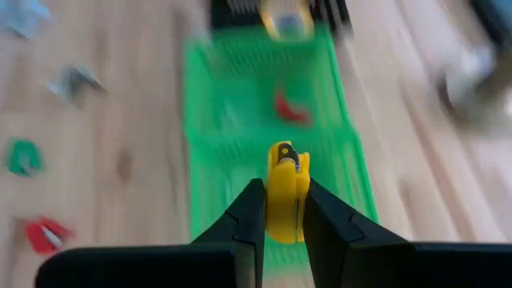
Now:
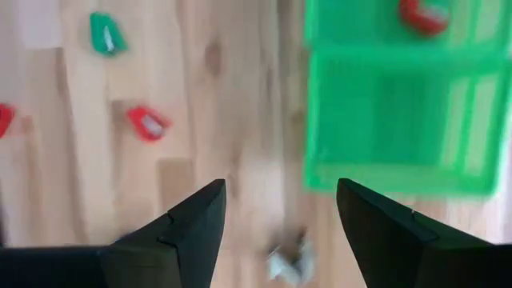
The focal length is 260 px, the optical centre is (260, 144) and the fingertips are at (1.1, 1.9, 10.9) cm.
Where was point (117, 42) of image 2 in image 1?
[33, 164]
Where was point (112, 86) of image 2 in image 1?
[21, 204]
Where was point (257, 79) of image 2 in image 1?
[163, 181]
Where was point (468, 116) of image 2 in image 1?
[347, 185]
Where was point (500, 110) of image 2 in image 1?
[361, 174]
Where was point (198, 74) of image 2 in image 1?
[108, 183]
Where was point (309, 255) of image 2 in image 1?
out of view
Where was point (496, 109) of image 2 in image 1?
[359, 173]
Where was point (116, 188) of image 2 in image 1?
out of view
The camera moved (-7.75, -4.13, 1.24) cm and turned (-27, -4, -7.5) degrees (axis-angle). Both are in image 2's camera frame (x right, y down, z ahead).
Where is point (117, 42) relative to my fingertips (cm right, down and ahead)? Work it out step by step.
In image 1: (33, 164)
Lens distortion: small
With the camera's turn undone = (33, 164) rotated by (27, 4, 7.5) degrees = (49, 7)
Disparity in x = 49 − 117 = -68 px
Pixels from centre = 49 − 260 = -211 px
Depth = (focal length × move right − pixels from centre × move ahead) / disparity = (260 × (-7.75) − (-211) × 1.24) / (-68) = (-2015 − (-261.64)) / (-68) = -1753.36 / (-68) = 25.8 cm
Right of the camera ≈ -14.4 cm
Down from the camera ≈ -10.2 cm
Offset = (right, down, depth) − fingertips = (-14.4, -10.2, 25.8) − (1.1, 1.9, 10.9) = (-15.5, -12.1, 14.9) cm
Between the fingers? no
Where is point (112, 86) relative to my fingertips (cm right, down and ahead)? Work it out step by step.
In image 1: (21, 204)
Lens distortion: small
With the camera's turn undone = (21, 204) rotated by (27, 4, 7.5) degrees = (48, 49)
Disparity in x = 48 − 112 = -64 px
Pixels from centre = 48 − 260 = -212 px
Depth = (focal length × move right − pixels from centre × move ahead) / disparity = (260 × (-7.75) − (-212) × 1.24) / (-64) = (-2015 − (-262.88)) / (-64) = -1752.12 / (-64) = 27.4 cm
Right of the camera ≈ -15.8 cm
Down from the camera ≈ -6.1 cm
Offset = (right, down, depth) − fingertips = (-15.8, -6.1, 27.4) − (1.1, 1.9, 10.9) = (-16.9, -8.0, 16.5) cm
Between the fingers? no
